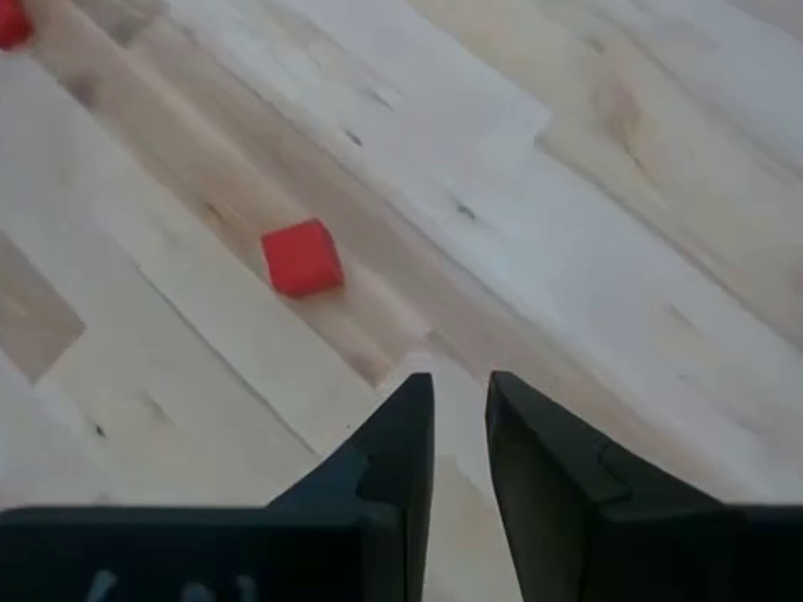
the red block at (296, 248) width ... 3.4 centimetres.
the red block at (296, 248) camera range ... 27.0 centimetres.
